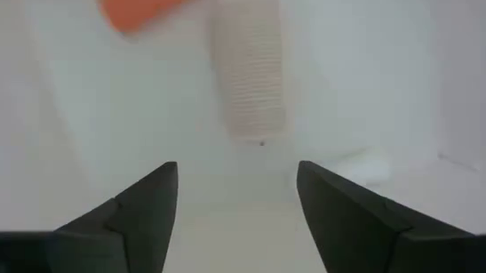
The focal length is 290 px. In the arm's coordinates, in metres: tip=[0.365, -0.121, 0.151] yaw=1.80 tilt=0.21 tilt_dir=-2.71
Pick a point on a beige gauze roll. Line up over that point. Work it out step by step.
Beige gauze roll: at (250, 67)
Where the gripper would land: (230, 118)
Offset right in the picture ~ 0.014 m
Offset up in the picture ~ 0.043 m
Picture right, in the arm's axes = (cos(yaw), sin(yaw)) = (cos(1.80), sin(1.80)) = (-0.227, 0.974)
Picture up, in the arm's axes = (-sin(yaw), cos(yaw)) = (-0.974, -0.227)
Move = offset right * picture right + offset up * picture up = 0.014 * (-0.227, 0.974) + 0.043 * (-0.974, -0.227) = (-0.045, 0.004) m
New position = tip + move = (0.365, -0.121) + (-0.045, 0.004) = (0.320, -0.117) m
Length of the move = sqrt((-0.045)**2 + 0.004**2) = 0.045 m
Lined up already (within 0.02 m)? 0.045 >= 0.02, so no
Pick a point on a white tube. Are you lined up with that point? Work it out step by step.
White tube: at (362, 164)
Where the gripper would land: (230, 118)
Offset right in the picture ~ 0.117 m
Offset up in the picture ~ -0.040 m
Picture right, in the arm's axes = (cos(yaw), sin(yaw)) = (cos(1.80), sin(1.80)) = (-0.227, 0.974)
Picture up, in the arm's axes = (-sin(yaw), cos(yaw)) = (-0.974, -0.227)
Move = offset right * picture right + offset up * picture up = 0.117 * (-0.227, 0.974) + (-0.040) * (-0.974, -0.227) = (0.012, 0.123) m
New position = tip + move = (0.365, -0.121) + (0.012, 0.123) = (0.377, 0.002) m
Length of the move = sqrt(0.012**2 + 0.123**2) = 0.124 m
Lined up (within 0.02 m)? 0.124 >= 0.02, so no
